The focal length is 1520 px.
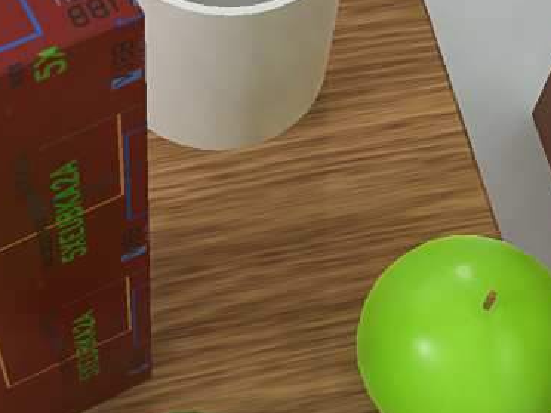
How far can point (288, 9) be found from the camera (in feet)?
1.641

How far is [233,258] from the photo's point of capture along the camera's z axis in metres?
0.556

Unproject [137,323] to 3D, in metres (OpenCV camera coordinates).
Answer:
(-0.044, 0.037, 0.479)

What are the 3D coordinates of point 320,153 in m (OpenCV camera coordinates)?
(0.017, -0.020, 0.578)

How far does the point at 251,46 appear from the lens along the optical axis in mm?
512

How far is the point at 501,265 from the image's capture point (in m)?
0.490

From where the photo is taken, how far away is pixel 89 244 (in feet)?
1.347

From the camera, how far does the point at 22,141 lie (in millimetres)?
344

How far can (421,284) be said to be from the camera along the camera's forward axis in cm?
48.8

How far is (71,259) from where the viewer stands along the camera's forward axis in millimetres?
413

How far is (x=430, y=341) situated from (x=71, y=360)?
0.372ft

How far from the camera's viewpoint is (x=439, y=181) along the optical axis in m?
0.576

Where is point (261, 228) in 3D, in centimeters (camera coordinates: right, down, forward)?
(-0.5, 0.8, 56.3)
